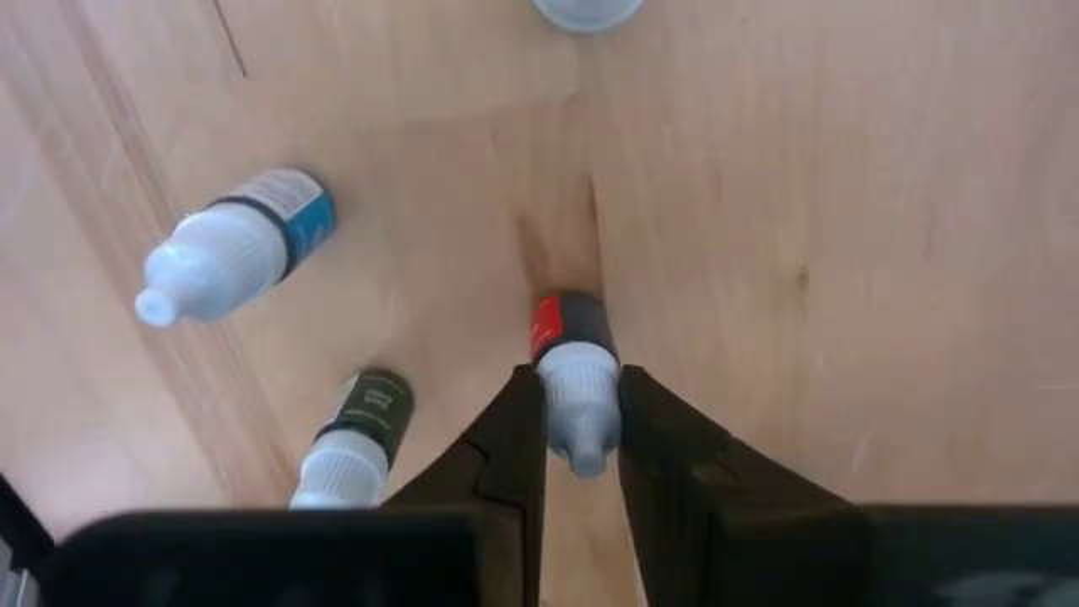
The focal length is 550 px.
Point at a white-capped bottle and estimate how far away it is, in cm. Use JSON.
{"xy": [233, 250], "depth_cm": 8.9}
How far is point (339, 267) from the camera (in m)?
0.127
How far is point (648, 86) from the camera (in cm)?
10.7
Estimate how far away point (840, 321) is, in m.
0.129
